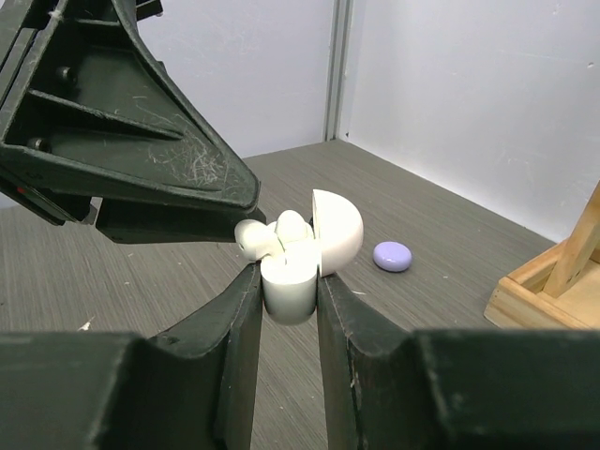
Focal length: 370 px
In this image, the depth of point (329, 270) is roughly 12.7 cm.
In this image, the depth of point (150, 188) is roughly 12.0 cm.
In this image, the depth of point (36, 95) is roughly 11.4 cm.
